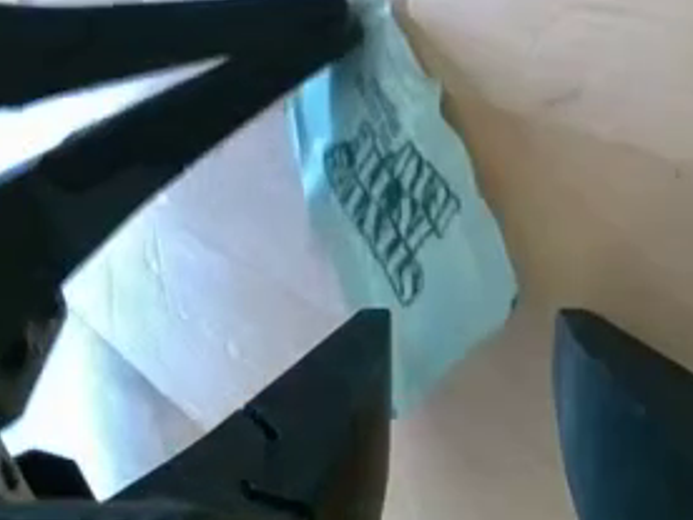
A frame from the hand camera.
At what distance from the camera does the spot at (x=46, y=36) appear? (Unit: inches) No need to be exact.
5
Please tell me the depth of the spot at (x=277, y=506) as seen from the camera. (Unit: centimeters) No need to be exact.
6
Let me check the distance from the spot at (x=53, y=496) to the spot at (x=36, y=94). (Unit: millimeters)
98
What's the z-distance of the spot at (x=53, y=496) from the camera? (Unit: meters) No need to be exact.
0.18
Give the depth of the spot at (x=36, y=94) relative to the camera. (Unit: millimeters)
123
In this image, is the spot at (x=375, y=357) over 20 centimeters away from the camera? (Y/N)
N
